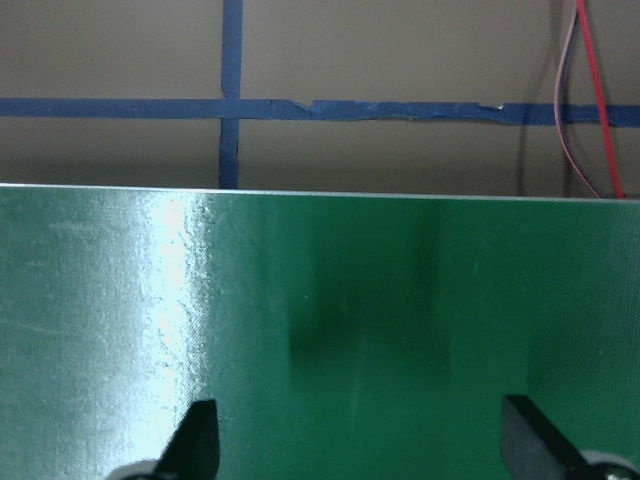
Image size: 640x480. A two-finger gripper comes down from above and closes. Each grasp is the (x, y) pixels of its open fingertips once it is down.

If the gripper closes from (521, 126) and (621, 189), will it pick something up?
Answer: No

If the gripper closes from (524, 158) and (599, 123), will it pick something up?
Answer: Yes

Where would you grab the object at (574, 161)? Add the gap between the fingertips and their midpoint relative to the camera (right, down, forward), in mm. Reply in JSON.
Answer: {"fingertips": [[533, 163], [604, 139]], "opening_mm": 33, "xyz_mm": [112, -39, 213]}

